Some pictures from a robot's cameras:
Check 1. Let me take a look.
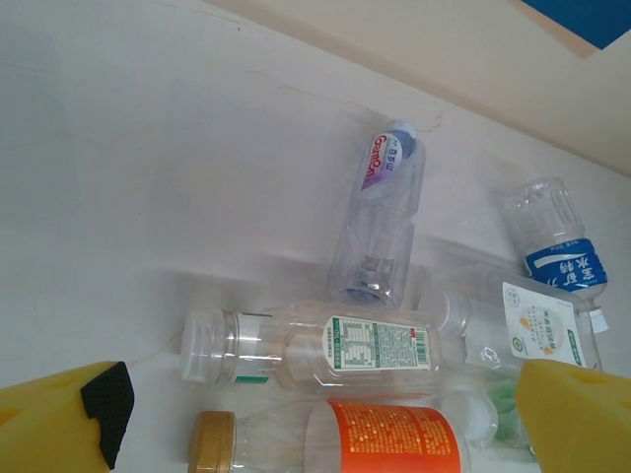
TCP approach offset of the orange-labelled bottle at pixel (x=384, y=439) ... 7.4 cm
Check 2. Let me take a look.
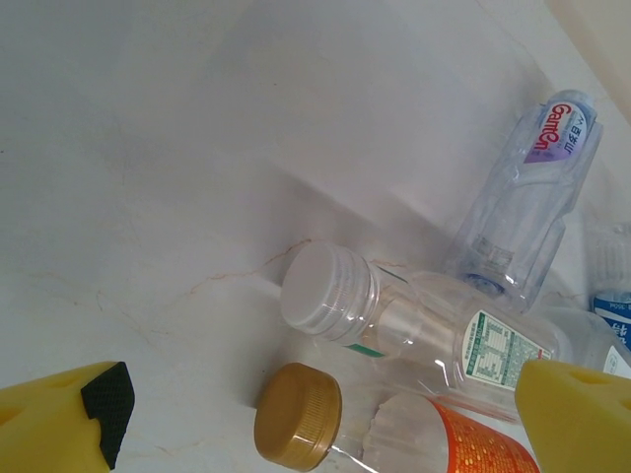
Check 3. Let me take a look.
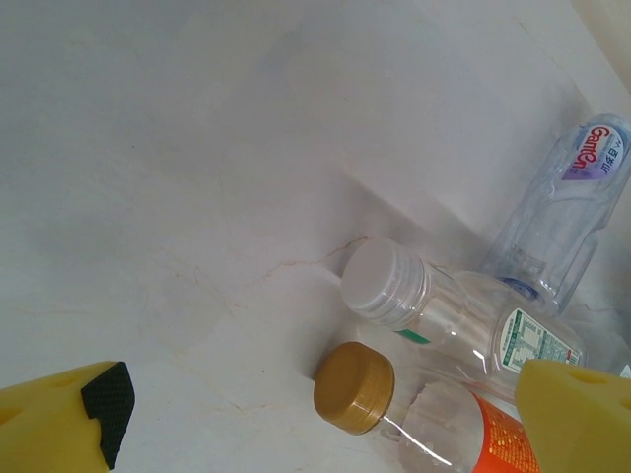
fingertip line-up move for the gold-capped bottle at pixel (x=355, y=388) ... right 1.5 cm / down 6.3 cm
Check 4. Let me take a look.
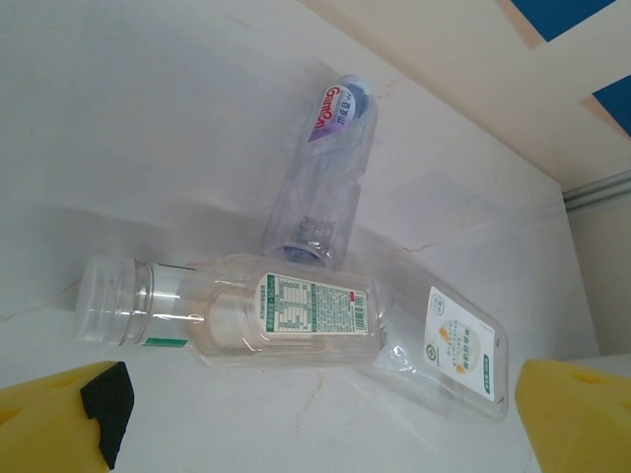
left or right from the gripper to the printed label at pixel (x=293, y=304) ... left
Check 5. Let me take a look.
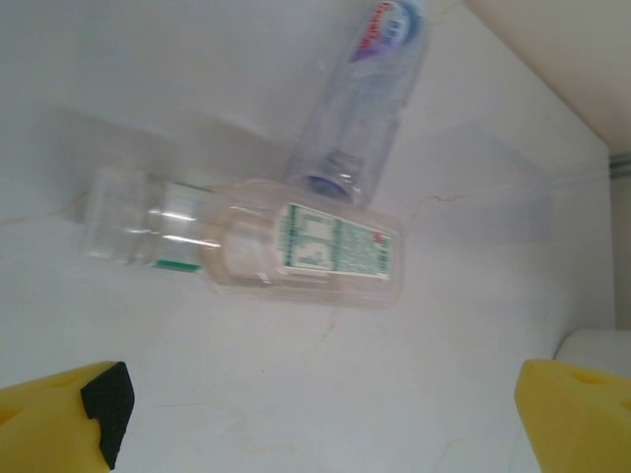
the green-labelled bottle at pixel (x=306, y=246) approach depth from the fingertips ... 9.4 cm
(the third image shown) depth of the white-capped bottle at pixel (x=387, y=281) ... 17.4 cm
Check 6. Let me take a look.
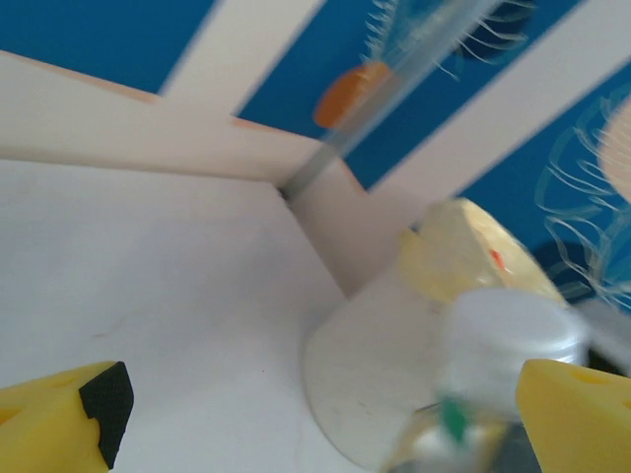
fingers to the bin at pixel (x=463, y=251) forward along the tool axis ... 27.0 cm
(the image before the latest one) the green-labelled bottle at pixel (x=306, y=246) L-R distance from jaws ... left 0.7 cm
